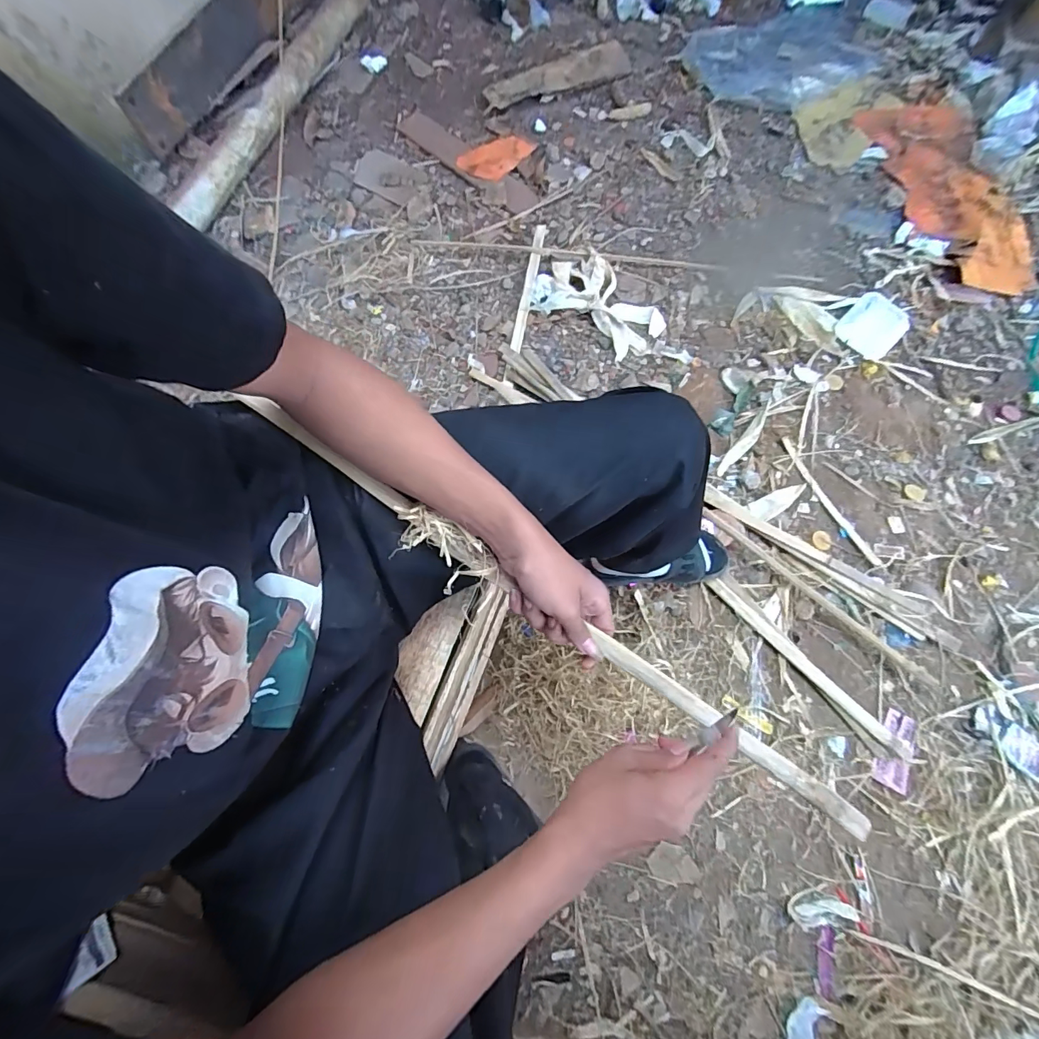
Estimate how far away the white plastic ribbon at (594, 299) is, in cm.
108.0
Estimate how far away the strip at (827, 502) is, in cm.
92.3
